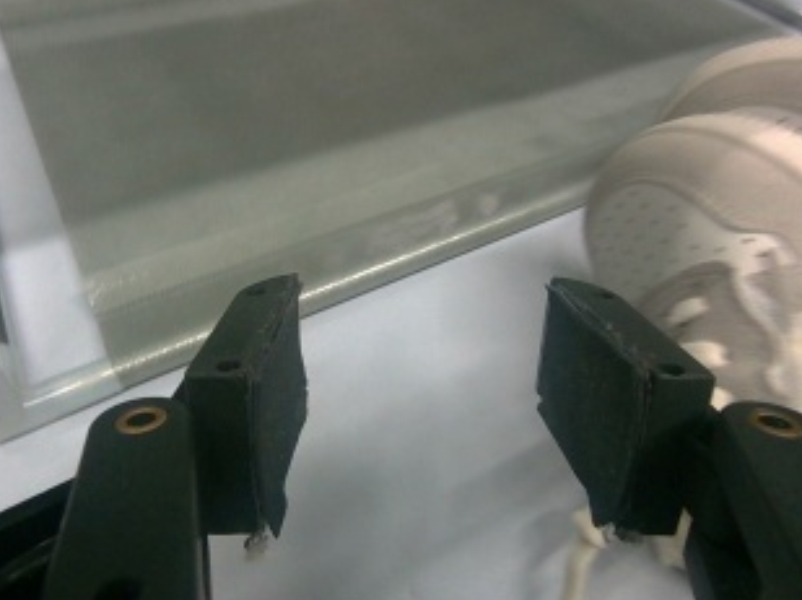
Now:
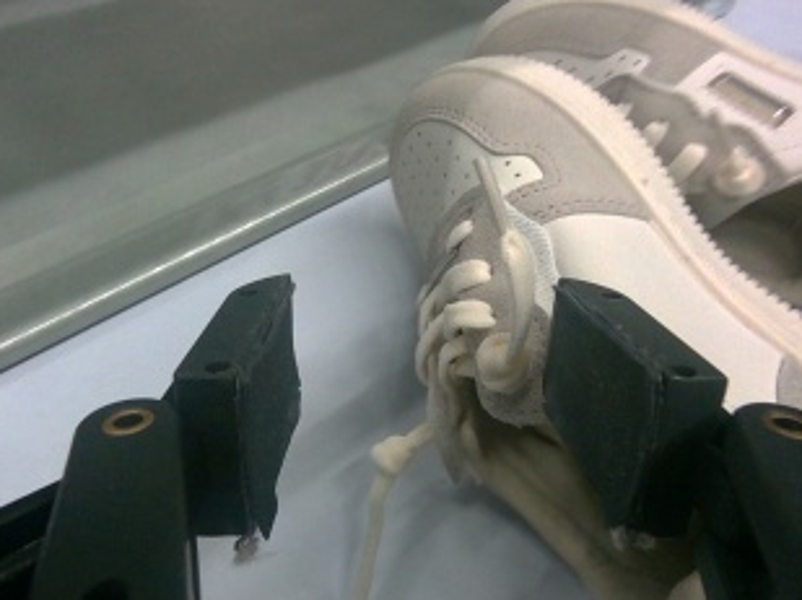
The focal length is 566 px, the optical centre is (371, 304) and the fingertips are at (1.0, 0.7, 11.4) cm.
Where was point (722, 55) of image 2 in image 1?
out of view
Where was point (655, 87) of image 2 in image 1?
out of view
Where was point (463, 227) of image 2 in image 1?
[691, 304]
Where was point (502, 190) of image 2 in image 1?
[742, 271]
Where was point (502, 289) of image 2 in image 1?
[745, 379]
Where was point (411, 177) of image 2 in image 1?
[615, 235]
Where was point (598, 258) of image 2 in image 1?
out of view
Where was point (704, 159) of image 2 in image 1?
out of view
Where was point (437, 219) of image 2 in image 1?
[648, 284]
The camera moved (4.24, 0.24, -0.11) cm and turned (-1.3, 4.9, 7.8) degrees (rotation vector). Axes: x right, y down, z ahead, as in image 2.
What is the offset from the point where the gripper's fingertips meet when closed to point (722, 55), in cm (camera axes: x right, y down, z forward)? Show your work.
In image 1: out of view, so can't triangulate
Depth by eye ≈ 18.0 cm
Right of the camera ≈ 11.3 cm
Down from the camera ≈ -8.0 cm
Offset = (right, down, depth) − fingertips = (11.3, -8.0, 18.0) − (1.0, 0.7, 11.4) = (10.3, -8.7, 6.6) cm
Between the fingers? no
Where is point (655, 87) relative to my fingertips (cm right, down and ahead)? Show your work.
In image 1: out of view, so can't triangulate
Depth by eye ≈ 17.8 cm
Right of the camera = (x − centre x) × depth / focal length = (655 − 371) × 17.8 / 566 = 8.9 cm
Down from the camera = (y − centre y) × depth / focal length = (87 − 304) × 17.8 / 566 = -6.8 cm
Offset = (right, down, depth) − fingertips = (8.9, -6.8, 17.8) − (1.0, 0.7, 11.4) = (7.9, -7.5, 6.4) cm
Between the fingers? no
